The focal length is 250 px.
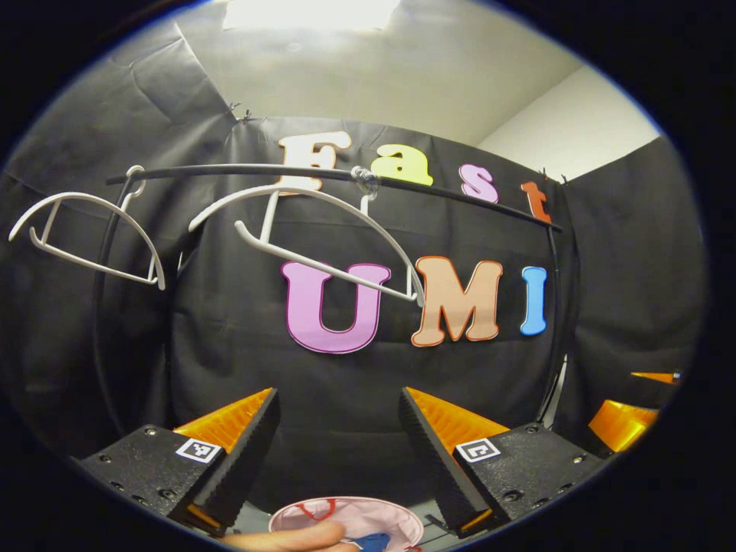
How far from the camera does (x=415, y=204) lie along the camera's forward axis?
759mm

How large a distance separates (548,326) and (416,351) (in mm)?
580

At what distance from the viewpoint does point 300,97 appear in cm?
135.5

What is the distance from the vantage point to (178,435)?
5.7 cm

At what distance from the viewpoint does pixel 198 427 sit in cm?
7.6

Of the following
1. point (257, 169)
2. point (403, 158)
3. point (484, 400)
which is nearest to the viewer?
point (257, 169)

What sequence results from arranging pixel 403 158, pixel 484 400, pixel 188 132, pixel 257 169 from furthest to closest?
pixel 403 158, pixel 484 400, pixel 188 132, pixel 257 169

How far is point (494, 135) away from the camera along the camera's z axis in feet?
5.511

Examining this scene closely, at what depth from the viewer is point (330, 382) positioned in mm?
624

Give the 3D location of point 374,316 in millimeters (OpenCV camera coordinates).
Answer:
(19, 127, 675)

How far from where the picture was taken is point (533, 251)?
2.619ft

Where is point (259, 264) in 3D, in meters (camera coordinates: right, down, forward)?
(-0.313, -0.038, 0.659)

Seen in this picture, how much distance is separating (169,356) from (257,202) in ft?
2.019

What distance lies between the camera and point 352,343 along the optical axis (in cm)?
65.6

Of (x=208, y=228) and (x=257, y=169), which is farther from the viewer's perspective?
(x=208, y=228)

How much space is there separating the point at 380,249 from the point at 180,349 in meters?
0.685

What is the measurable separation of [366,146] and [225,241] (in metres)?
0.633

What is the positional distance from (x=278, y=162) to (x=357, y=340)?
0.719 metres

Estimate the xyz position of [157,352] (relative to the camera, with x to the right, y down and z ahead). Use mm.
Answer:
(-590, 249, 470)

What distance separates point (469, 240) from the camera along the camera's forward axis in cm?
76.1

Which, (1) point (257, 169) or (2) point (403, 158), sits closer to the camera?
(1) point (257, 169)

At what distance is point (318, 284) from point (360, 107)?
1766mm

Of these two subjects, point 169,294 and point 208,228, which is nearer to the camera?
point 169,294
